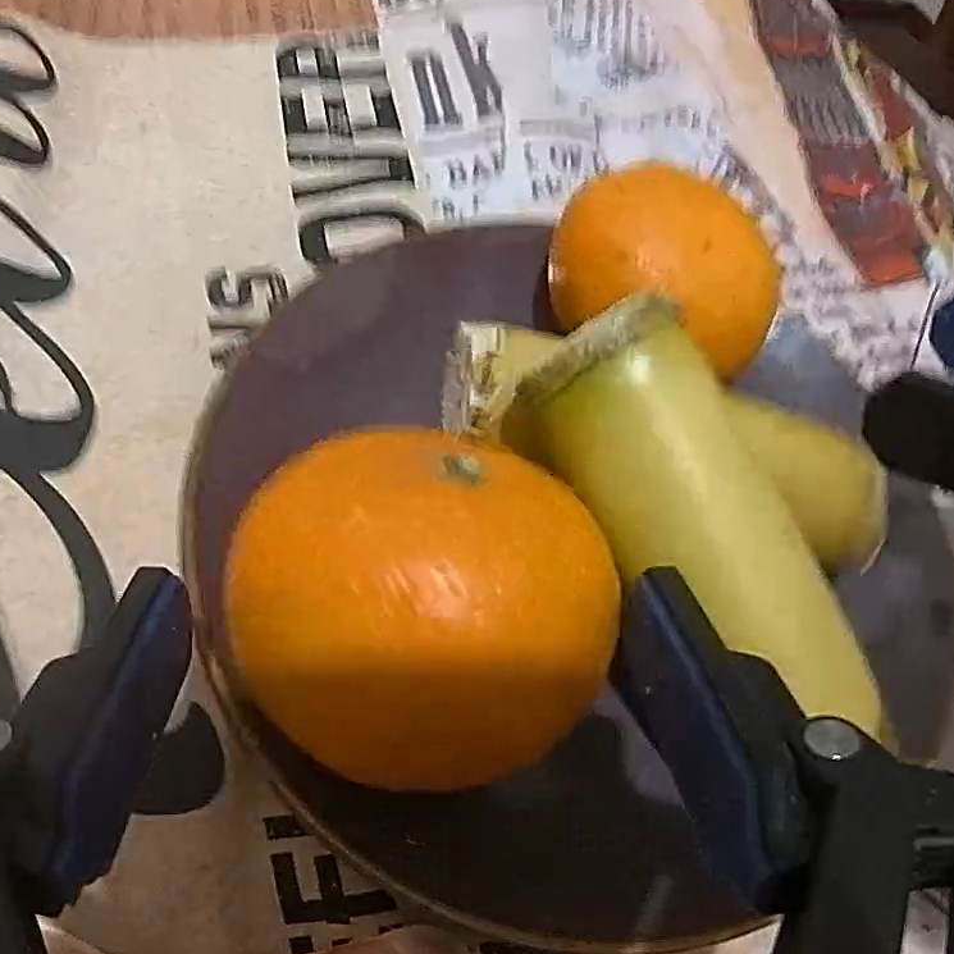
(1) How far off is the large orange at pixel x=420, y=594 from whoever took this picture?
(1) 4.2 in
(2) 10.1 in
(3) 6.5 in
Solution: 1
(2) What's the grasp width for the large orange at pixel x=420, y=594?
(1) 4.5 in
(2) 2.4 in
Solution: 2
